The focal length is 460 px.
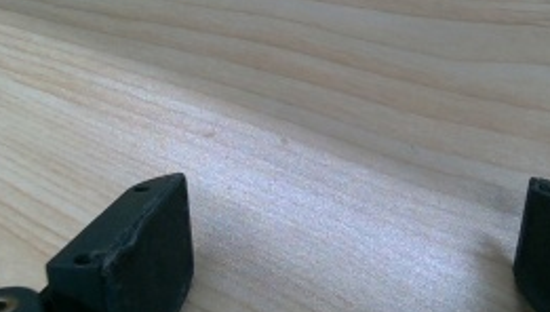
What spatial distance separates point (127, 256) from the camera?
6.8 centimetres

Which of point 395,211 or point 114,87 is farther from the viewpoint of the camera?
point 114,87

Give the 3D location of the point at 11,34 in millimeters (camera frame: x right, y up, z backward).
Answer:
(-79, 36, -148)

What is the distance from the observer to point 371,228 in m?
0.106

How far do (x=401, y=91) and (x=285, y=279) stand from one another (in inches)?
2.43

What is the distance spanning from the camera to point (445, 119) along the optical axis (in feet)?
0.396

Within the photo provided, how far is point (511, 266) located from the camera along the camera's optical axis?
9.8cm

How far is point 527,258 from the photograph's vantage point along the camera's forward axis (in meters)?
0.085

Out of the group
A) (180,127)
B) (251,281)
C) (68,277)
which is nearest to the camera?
(68,277)

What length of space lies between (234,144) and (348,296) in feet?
0.160

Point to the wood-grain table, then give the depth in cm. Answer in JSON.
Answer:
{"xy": [346, 72], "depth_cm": 13.2}

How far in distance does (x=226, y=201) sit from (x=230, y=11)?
66 millimetres

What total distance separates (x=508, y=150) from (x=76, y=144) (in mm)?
113

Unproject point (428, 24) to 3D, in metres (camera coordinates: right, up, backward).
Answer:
(0.047, 0.040, -0.140)

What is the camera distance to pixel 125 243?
6.8 cm

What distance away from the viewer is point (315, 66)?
0.134 metres

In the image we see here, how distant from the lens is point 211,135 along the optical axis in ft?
0.405

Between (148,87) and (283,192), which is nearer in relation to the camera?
(283,192)
